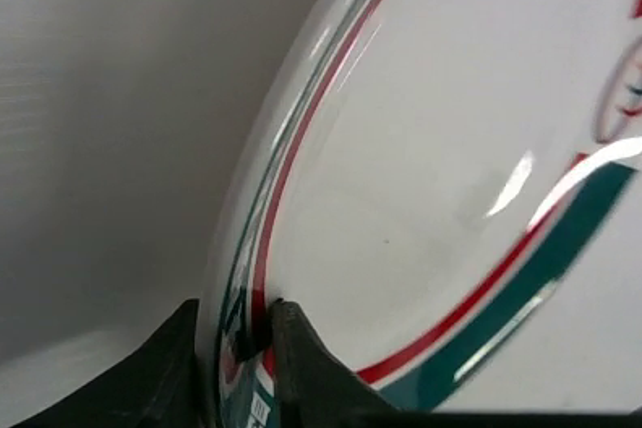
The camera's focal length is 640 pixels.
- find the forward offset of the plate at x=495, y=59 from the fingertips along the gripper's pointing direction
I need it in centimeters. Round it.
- 6 cm
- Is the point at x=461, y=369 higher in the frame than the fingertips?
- no
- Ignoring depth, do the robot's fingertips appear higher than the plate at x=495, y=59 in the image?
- no
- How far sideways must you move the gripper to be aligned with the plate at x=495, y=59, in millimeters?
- right: 67 mm
